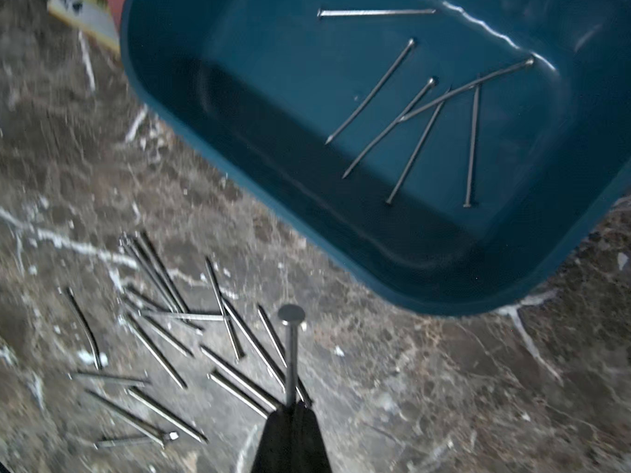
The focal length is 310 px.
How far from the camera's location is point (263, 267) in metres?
0.22

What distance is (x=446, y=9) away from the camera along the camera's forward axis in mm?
197

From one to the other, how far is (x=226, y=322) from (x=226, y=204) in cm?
7.9

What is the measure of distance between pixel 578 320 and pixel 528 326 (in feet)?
0.08

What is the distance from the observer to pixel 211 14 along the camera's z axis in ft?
0.69

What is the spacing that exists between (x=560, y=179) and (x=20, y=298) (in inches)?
15.76

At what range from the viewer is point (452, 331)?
0.649 ft

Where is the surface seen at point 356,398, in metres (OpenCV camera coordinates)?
(0.026, 0.099, 0.206)

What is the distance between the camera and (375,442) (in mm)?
204

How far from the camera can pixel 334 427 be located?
0.21 m

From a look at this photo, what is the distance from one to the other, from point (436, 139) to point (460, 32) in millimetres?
60

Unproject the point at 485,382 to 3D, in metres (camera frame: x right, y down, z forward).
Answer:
(0.100, 0.081, 0.195)

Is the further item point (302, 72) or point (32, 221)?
point (32, 221)

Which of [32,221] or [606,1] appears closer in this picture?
[606,1]

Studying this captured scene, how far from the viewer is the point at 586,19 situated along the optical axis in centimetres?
16.0

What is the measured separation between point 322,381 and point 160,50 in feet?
0.73

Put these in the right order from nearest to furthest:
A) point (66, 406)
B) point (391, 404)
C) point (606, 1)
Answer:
point (606, 1) < point (391, 404) < point (66, 406)

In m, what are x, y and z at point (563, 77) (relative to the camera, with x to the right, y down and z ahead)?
(0.134, -0.081, 0.184)

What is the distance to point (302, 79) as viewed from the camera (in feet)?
0.70

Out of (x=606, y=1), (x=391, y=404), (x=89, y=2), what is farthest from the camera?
(x=89, y=2)

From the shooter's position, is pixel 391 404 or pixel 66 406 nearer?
pixel 391 404

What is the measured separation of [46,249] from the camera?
25.0 centimetres

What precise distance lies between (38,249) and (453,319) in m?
0.33
